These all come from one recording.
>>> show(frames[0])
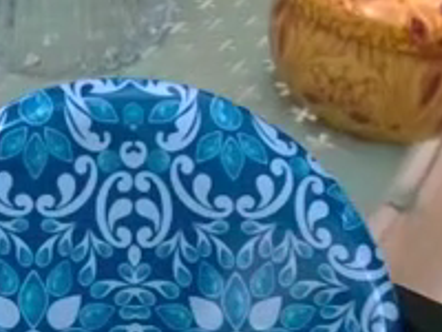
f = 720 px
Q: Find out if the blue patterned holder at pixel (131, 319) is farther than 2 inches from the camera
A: yep
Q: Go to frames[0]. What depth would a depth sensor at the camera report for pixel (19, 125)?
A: approx. 3.2 inches
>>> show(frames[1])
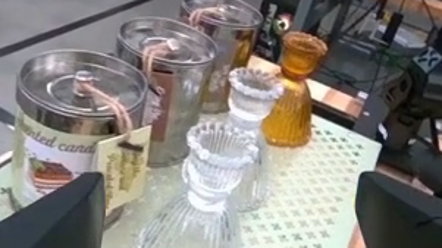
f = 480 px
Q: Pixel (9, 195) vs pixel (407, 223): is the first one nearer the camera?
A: nope
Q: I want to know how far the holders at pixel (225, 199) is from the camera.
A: approx. 10.2 inches
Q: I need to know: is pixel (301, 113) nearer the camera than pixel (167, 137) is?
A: nope
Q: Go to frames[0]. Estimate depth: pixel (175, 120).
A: approx. 3.4 inches
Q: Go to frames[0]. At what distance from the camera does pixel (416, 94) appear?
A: approx. 7.1 inches
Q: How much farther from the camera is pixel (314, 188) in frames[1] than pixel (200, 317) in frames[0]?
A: 11.9 inches
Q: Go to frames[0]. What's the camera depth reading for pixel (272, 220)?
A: approx. 3.4 inches
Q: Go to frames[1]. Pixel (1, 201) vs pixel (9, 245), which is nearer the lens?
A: pixel (9, 245)
